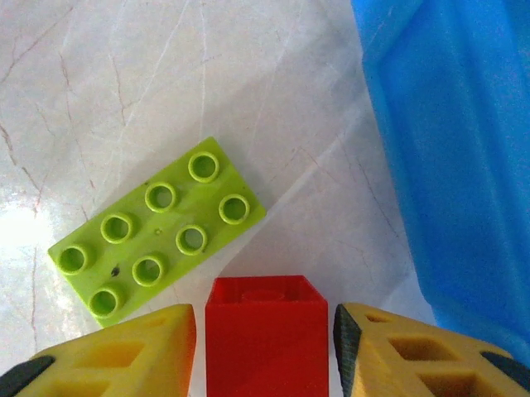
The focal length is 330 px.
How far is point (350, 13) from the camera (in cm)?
11.7
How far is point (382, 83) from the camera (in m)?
0.091
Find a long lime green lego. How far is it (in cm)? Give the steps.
Pixel: (131, 251)
Opposite edges: (76, 290), (239, 174)
Apparent size = √((239 - 76)² + (290 - 174)²) = 200 px
Physical size ≈ 6.2 cm
Distance from the camera = focal length · physical size / apparent size = 330 · 6.2 / 200 = 10.2 cm
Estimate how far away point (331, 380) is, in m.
0.115
